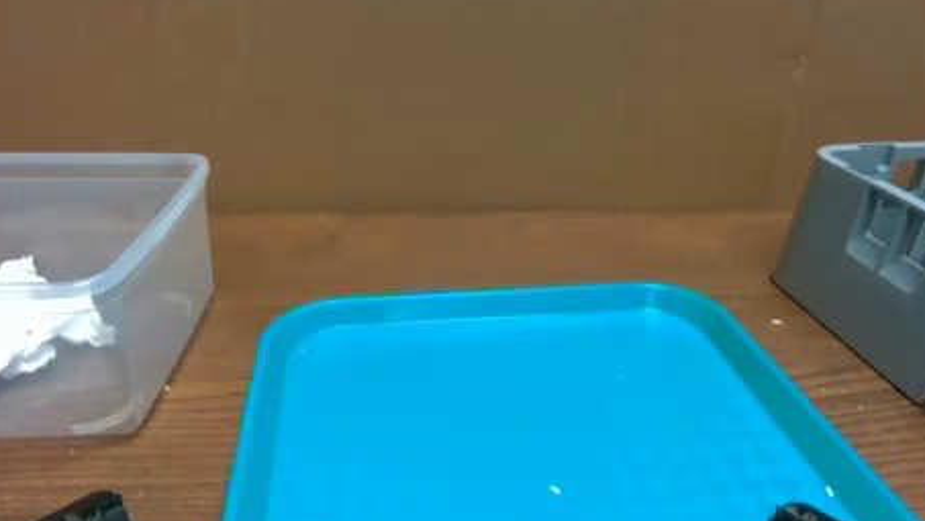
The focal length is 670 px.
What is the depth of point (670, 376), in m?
0.403
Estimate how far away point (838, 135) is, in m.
0.609
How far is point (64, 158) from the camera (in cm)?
43.1
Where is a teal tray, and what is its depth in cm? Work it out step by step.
Pixel: (527, 452)
Edge pixels: (233, 471), (872, 471)
Size in the image = 872 - 233 = 639 px
Real size ≈ 30.5 cm
Distance = focal length × real size / size in the image = 670 × 30.5 / 639 = 32.0 cm
